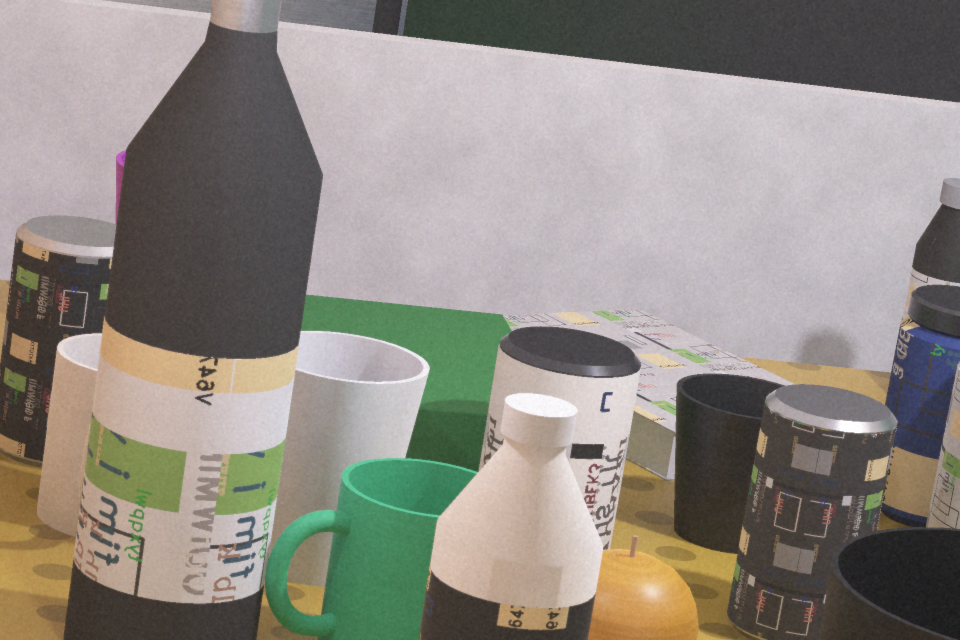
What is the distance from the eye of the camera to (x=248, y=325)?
1.563 meters

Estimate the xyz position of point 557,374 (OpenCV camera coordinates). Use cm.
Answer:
(3.9, 2.8, 180.2)

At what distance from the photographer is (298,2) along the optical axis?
380.0 cm

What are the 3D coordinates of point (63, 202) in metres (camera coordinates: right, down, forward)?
(-0.277, -0.078, 2.370)

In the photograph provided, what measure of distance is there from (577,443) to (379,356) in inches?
4.40

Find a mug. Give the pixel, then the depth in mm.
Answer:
[370,550], 1624 mm

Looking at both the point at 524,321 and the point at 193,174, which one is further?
the point at 524,321

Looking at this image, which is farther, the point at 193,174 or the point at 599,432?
the point at 599,432

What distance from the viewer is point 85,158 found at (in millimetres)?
2364

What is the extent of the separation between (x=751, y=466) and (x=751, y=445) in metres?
0.012

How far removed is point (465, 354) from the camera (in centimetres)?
199.0

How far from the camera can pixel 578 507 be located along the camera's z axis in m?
1.460

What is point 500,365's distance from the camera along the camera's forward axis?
1.827m

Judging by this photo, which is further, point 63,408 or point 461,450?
point 461,450

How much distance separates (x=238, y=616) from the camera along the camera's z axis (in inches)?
63.45

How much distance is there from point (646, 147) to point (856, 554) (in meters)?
0.803

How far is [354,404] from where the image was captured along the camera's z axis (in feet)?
5.642

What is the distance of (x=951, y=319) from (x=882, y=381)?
32.1 cm
